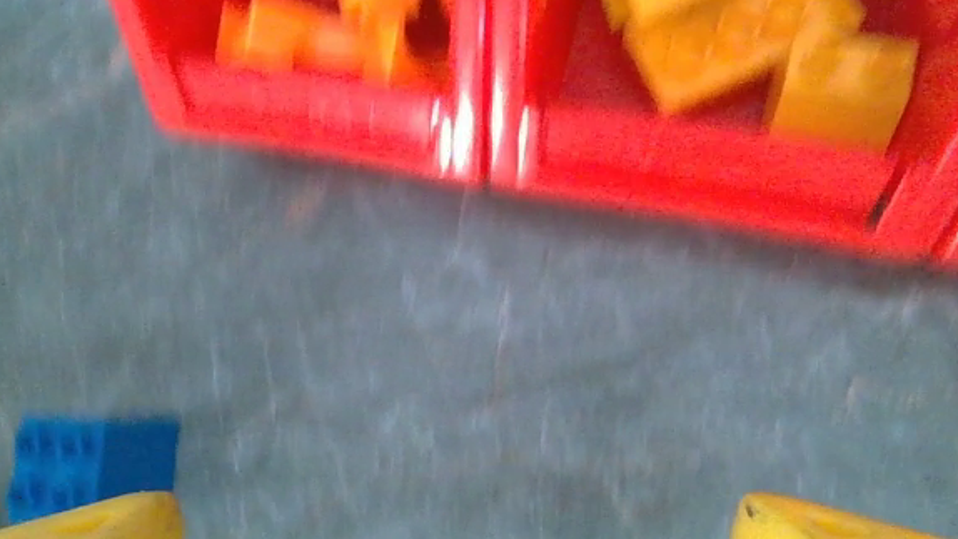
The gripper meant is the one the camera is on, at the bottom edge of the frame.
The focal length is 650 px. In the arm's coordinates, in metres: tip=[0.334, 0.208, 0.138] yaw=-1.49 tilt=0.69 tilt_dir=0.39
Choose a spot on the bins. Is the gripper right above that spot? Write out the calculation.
Bins: pixel (483, 136)
Spot straight below the gripper: (549, 463)
Gap right in the picture ≈ -0.012 m
Gap up in the picture ≈ 0.093 m
Picture right, in the arm's axes = (cos(yaw), sin(yaw)) = (cos(-1.49), sin(-1.49)) = (0.081, -0.997)
Picture up, in the arm's axes = (-sin(yaw), cos(yaw)) = (0.997, 0.081)
Move = gap right × picture right + gap up × picture up = -0.012 × (0.081, -0.997) + 0.093 × (0.997, 0.081) = (0.092, 0.019) m
New position = tip + move = (0.334, 0.208) + (0.092, 0.019) = (0.426, 0.227) m
Length of the move = √(0.092² + 0.019²) = 0.094 m
Lined up (within 0.02 m)? 0.094 ≥ 0.02, so no
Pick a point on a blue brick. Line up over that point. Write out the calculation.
Blue brick: pixel (90, 461)
Spot straight below the gripper: (549, 463)
Gap right in the picture ≈ -0.136 m
Gap up in the picture ≈ 0.001 m
Picture right, in the arm's axes = (cos(yaw), sin(yaw)) = (cos(-1.49), sin(-1.49)) = (0.081, -0.997)
Picture up, in the arm's axes = (-sin(yaw), cos(yaw)) = (0.997, 0.081)
Move = gap right × picture right + gap up × picture up = -0.136 × (0.081, -0.997) + 0.001 × (0.997, 0.081) = (-0.010, 0.136) m
New position = tip + move = (0.334, 0.208) + (-0.010, 0.136) = (0.324, 0.344) m
Length of the move = √((-0.010)² + 0.136²) = 0.136 m
Lined up to begin with (within 0.02 m)? 0.136 ≥ 0.02, so no
